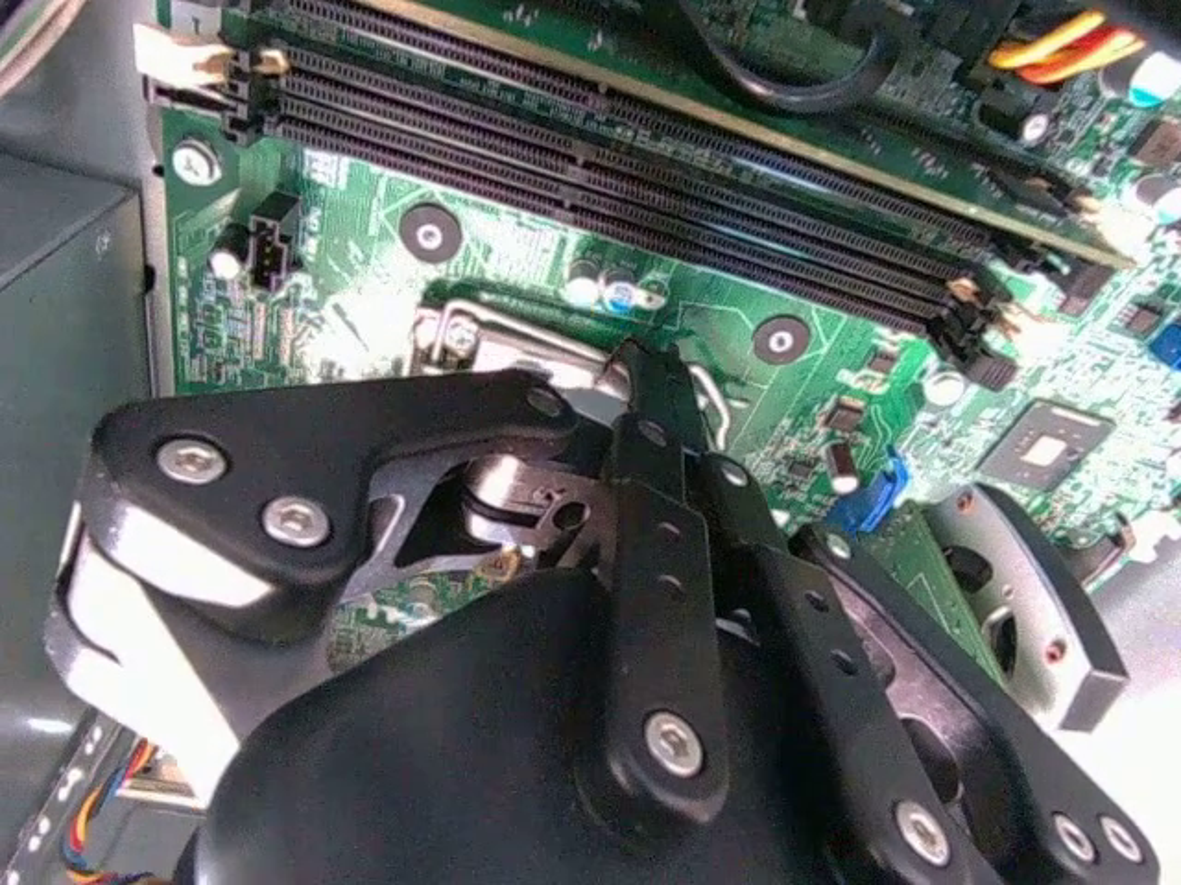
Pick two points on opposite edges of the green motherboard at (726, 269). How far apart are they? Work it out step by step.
Real span ~ 20.0 cm
Opposite edges: (165, 184), (1156, 335)
Apparent span = sqrt((1156 - 165)**2 + (335 - 184)**2) = 1002 px
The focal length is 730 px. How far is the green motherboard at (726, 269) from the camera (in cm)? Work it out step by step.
Depth = focal length * real span / apparent span = 730 * 20.0 / 1002 = 14.6 cm
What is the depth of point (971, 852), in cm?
6.6
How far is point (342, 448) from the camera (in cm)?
8.2
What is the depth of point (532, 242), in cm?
14.2
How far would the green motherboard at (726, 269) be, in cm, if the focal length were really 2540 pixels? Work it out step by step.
Depth = focal length * real span / apparent span = 2540 * 20.0 / 1002 = 50.7 cm
